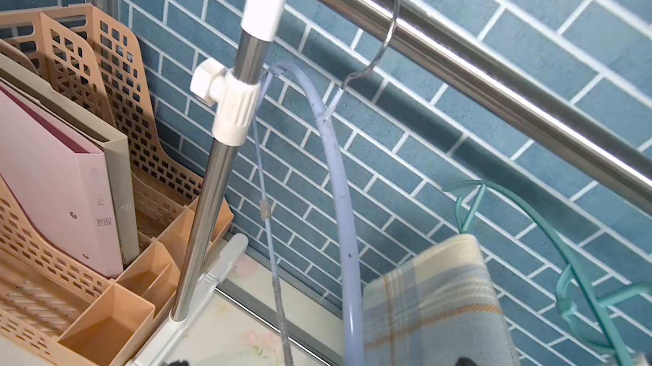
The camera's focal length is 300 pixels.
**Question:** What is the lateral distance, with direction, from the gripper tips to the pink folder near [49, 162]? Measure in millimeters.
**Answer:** 254 millimetres left.

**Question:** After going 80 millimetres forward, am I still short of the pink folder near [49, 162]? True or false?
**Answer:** True.

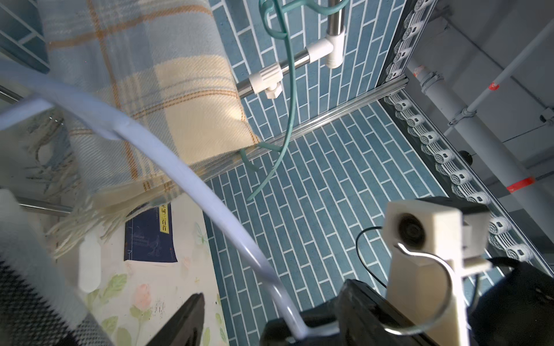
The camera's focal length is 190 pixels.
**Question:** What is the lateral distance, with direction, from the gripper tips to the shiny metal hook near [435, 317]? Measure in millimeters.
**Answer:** 92 millimetres right.

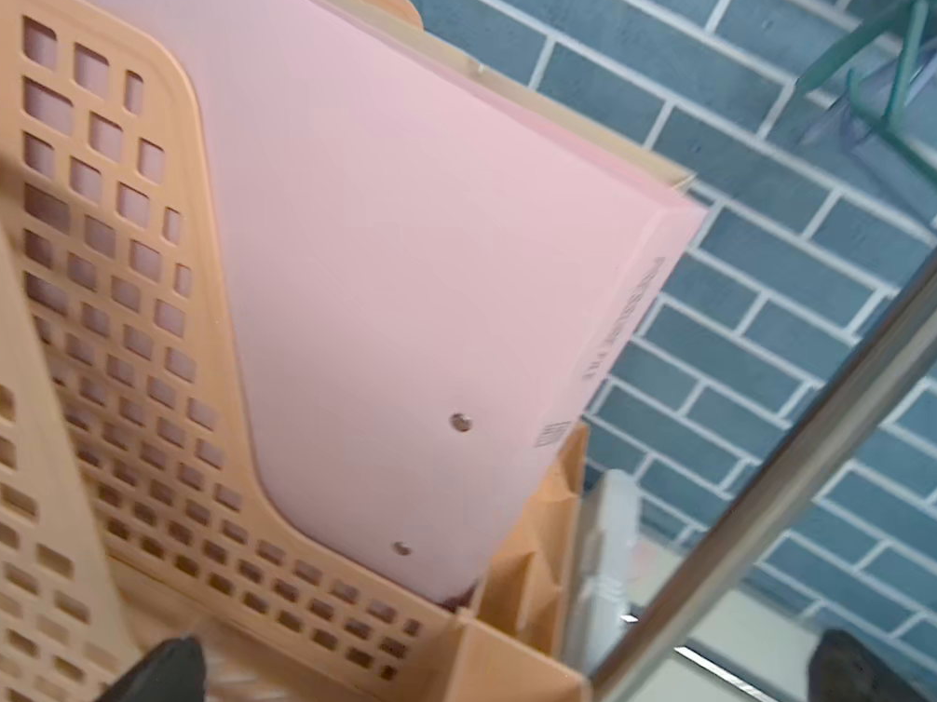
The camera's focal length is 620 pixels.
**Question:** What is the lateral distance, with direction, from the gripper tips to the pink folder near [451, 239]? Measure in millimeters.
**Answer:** 17 millimetres left.

